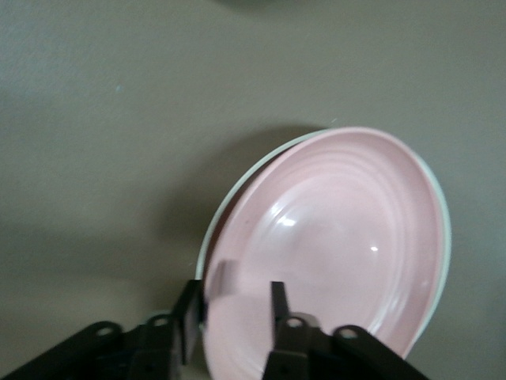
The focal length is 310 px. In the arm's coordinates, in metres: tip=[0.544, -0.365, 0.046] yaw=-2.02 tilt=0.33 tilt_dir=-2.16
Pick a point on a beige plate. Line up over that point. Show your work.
Beige plate: pixel (208, 237)
Where the gripper would land: (227, 292)
Error right in the image: about -0.006 m
Error up in the image: about 0.028 m
Image right, in the arm's axes = (cos(yaw), sin(yaw)) = (cos(-2.02), sin(-2.02)) = (-0.434, -0.901)
Image up, in the arm's axes = (-sin(yaw), cos(yaw)) = (0.901, -0.434)
Move = error right * image right + error up * image up = -0.006 * (-0.434, -0.901) + 0.028 * (0.901, -0.434) = (0.028, -0.007) m
Target = tip + move = (0.544, -0.365) + (0.028, -0.007) = (0.572, -0.372) m
Length of the move = sqrt(0.028^2 + (-0.007)^2) = 0.029 m
Lined up already (within 0.02 m)? 0.029 >= 0.02, so no
